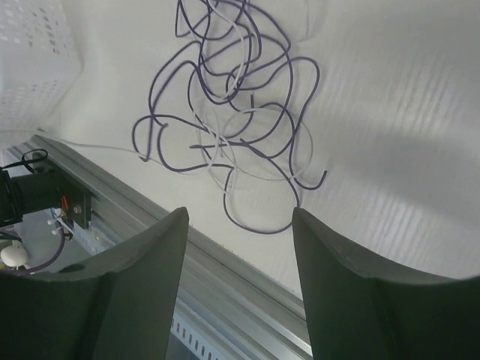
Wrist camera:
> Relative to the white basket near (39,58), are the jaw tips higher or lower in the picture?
lower
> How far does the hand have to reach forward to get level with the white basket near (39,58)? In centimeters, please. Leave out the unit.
23.7
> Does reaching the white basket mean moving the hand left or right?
left
